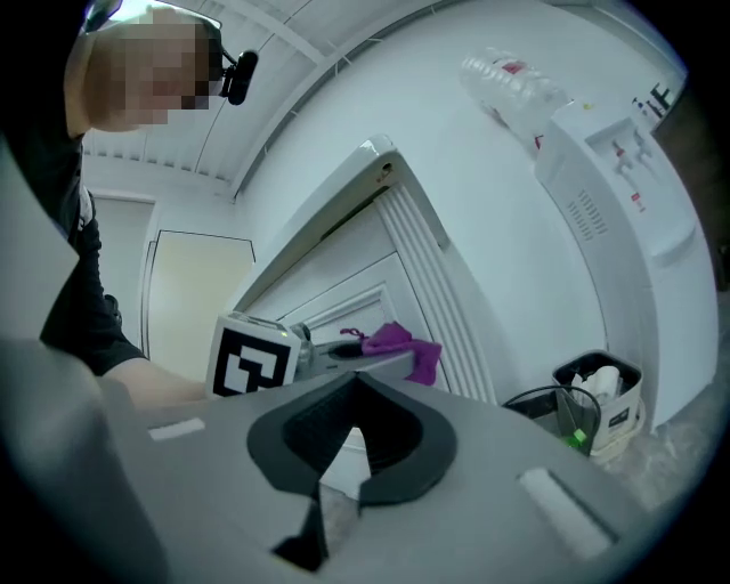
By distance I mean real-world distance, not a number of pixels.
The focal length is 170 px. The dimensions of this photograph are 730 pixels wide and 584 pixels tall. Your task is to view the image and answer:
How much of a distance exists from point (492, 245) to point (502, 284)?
13.8 centimetres

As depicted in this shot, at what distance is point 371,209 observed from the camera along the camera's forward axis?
25.5 centimetres

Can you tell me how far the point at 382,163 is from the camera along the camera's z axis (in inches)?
7.60

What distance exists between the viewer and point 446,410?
60mm

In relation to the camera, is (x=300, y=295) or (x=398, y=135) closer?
(x=300, y=295)

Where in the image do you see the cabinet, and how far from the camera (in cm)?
[365,292], 25.5 cm

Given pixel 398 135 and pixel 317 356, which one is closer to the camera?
pixel 317 356

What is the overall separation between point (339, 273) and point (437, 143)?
0.763 m

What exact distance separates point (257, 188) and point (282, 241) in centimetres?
197.1

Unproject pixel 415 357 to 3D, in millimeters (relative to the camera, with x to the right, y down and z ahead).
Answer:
(56, 76, 176)

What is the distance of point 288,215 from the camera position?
120.1cm

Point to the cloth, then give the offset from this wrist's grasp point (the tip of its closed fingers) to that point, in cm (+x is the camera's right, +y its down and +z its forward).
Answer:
(398, 340), offset (4.7, 0.7, 8.3)

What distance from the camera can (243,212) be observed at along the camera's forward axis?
1.789m

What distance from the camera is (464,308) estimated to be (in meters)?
0.185

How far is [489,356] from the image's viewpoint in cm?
51.3

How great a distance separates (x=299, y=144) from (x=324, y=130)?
32.0cm

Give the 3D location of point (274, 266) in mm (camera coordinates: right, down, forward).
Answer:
(-190, -45, 342)

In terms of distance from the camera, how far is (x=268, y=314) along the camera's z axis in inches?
16.74

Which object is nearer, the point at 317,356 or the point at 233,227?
the point at 317,356
